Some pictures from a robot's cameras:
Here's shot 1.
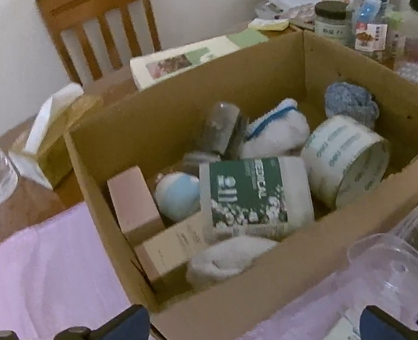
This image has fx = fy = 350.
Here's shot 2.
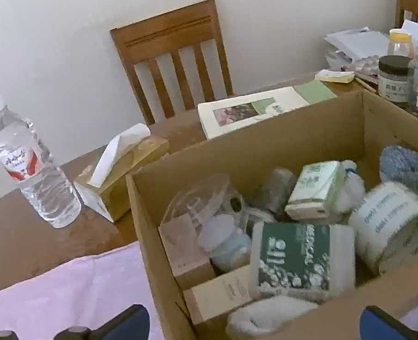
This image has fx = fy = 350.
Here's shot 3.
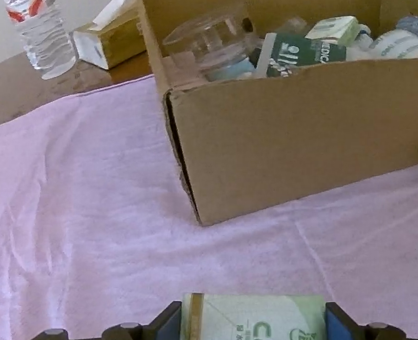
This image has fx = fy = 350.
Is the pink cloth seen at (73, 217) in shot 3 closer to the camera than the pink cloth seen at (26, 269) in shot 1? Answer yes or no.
yes
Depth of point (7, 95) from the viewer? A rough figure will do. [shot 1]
110 cm
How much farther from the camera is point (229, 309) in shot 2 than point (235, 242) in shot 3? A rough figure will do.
6 cm
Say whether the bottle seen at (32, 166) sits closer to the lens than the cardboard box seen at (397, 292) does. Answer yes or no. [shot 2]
no
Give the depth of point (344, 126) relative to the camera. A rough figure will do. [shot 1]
27 cm
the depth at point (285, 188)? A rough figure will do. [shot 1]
25 cm
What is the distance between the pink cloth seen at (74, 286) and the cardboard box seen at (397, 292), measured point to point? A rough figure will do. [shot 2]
35 cm
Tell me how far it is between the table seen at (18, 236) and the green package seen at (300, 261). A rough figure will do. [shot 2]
47 cm
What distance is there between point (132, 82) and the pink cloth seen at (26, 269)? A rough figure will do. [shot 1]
36 cm
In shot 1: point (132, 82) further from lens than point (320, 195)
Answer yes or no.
yes
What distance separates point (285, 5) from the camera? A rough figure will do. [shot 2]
123 cm
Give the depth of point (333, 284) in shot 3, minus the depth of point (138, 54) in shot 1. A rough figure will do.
-104 cm
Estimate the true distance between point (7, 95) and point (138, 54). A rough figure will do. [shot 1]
51 cm
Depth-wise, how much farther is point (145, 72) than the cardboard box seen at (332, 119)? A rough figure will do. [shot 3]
22 cm
